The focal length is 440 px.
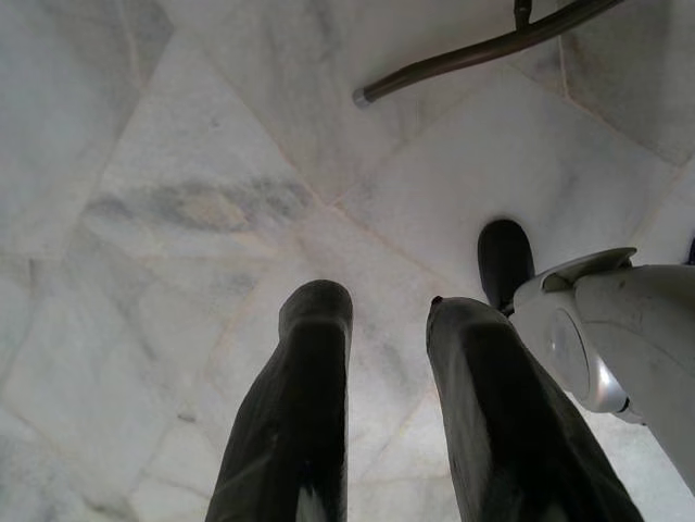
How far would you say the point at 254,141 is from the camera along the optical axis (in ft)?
2.209

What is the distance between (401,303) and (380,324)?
0.146 ft

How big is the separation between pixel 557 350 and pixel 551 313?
0.086 ft

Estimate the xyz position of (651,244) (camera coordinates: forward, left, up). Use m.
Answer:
(0.590, -0.399, 0.022)

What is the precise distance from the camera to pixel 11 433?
82.1cm

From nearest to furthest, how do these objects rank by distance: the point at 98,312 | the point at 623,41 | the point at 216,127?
the point at 623,41
the point at 216,127
the point at 98,312

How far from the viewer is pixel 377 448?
2.238ft

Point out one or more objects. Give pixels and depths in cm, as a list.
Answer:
- pale tiled floor (163, 163): 70.5 cm
- dark curved bar (478, 52): 49.0 cm

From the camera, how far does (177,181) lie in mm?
702

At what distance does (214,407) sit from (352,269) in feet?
1.081

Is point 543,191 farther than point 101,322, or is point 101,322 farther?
point 101,322

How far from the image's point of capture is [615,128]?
0.586m

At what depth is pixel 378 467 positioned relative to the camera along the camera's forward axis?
2.246ft

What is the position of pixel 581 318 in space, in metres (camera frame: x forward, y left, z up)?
(0.261, -0.135, -0.034)

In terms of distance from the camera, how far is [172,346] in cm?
73.2

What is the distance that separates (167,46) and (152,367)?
520 mm

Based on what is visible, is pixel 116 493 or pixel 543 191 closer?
pixel 543 191

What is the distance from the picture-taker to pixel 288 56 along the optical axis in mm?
654
